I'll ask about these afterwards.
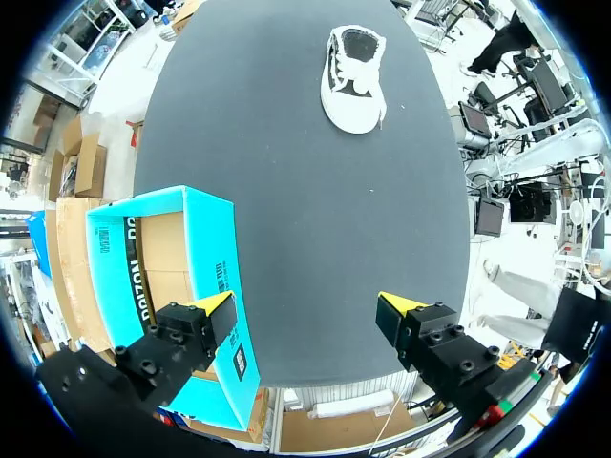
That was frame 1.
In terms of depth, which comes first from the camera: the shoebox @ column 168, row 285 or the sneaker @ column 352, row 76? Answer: The sneaker, by the look of it.
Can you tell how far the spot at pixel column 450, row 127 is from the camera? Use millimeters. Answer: Depth: 323mm.
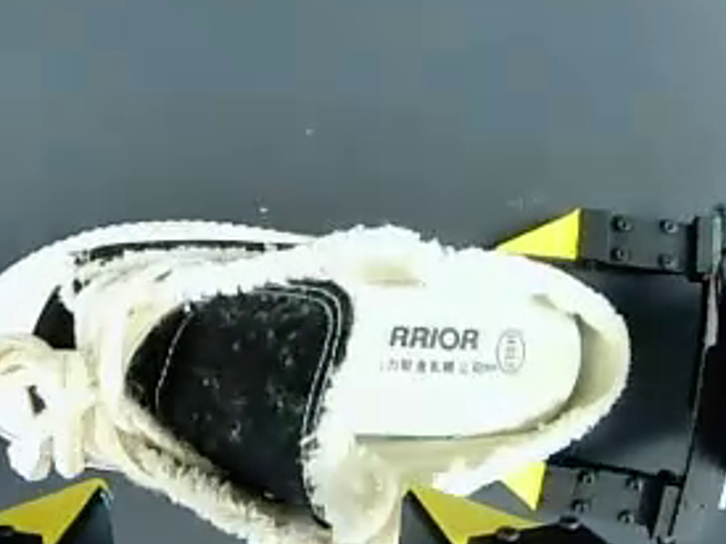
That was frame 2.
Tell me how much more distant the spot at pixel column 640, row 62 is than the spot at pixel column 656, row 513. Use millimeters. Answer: The spot at pixel column 640, row 62 sits 73mm further back.
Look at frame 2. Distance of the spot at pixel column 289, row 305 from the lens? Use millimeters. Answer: It's about 138mm away.
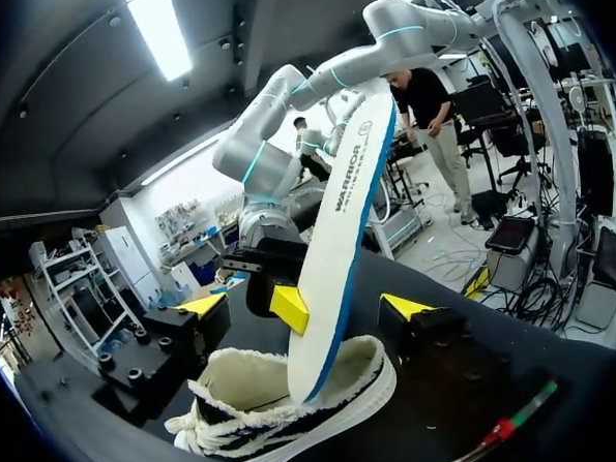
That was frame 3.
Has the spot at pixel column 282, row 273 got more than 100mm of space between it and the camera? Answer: yes
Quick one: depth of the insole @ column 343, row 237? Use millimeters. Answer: Around 127mm.
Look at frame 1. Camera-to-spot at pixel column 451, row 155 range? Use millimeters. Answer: Around 323mm.
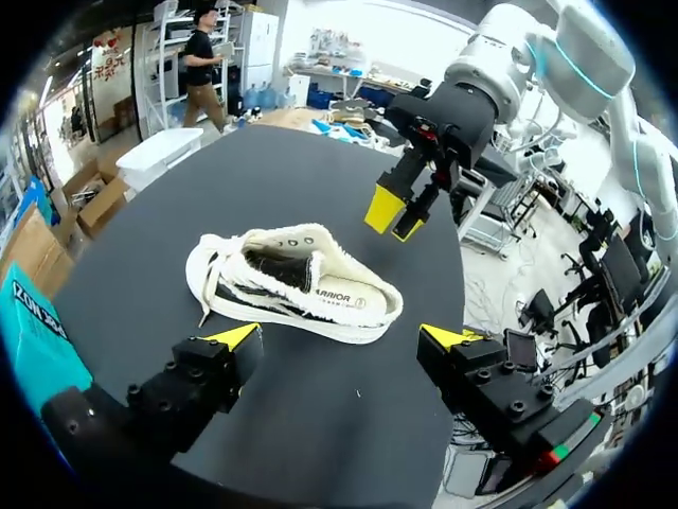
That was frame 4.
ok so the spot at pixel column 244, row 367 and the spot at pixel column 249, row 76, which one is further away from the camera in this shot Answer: I'd go with the spot at pixel column 249, row 76.
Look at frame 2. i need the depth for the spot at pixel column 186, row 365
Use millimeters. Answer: I'd estimate 142mm.
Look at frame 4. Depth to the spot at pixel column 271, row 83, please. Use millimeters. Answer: 3111mm from the camera.
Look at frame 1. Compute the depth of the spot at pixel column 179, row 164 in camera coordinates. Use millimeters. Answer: I'd estimate 307mm.
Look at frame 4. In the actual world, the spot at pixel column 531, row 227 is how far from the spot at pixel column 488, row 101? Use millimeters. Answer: Approximately 3296mm.
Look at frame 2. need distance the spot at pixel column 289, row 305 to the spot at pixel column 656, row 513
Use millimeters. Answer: They're about 166mm apart.
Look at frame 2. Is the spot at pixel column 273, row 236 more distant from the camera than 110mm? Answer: yes
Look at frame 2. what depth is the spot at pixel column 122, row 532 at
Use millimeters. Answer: Somewhere near 224mm.
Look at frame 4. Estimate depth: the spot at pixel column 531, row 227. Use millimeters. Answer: Depth: 2290mm.
